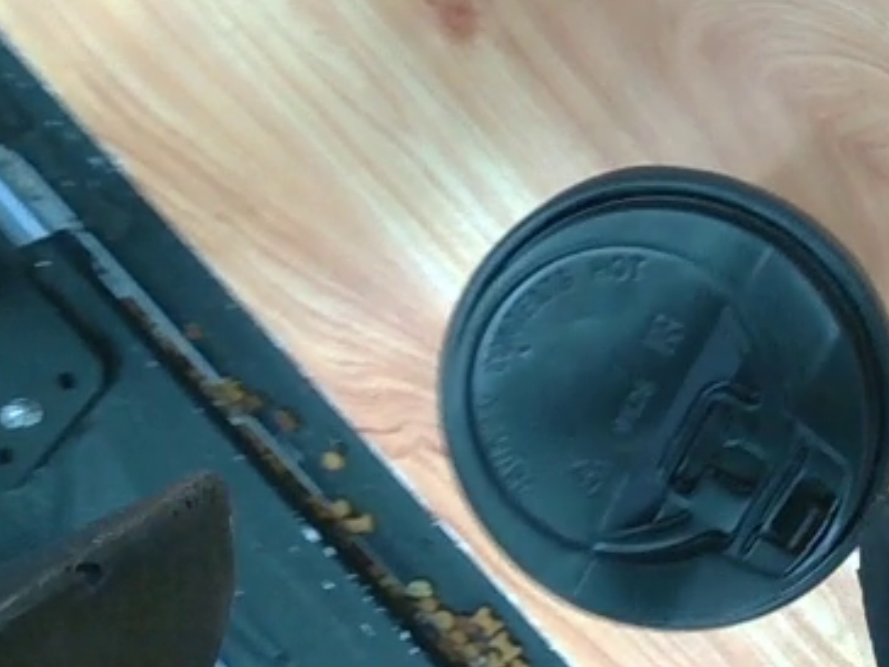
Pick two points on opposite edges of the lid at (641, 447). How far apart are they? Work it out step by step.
True span ≈ 8.5 cm
Edge pixels: (557, 594), (783, 203)
Span in pixels = √((783 - 557)² + (594 - 203)²) = 452 px
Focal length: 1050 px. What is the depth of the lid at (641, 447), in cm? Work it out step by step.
Depth = focal length · true span / span in pixels = 1050 · 8.5 / 452 = 19.7 cm
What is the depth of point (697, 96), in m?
0.294
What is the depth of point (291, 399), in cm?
36.3
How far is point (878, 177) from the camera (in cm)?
28.7
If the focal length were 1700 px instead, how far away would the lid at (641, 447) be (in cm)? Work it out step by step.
Depth = focal length · true span / span in pixels = 1700 · 8.5 / 452 = 32.0 cm
